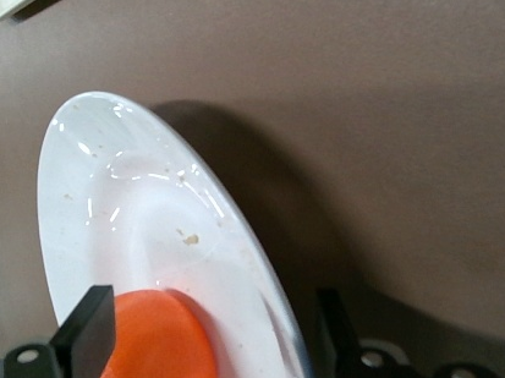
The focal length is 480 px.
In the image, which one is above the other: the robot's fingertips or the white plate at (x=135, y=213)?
The white plate at (x=135, y=213).

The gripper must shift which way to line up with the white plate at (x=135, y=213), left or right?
Left.

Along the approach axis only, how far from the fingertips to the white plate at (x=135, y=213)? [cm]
8.6 cm.

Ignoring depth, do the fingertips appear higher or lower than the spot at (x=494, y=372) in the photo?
Higher.

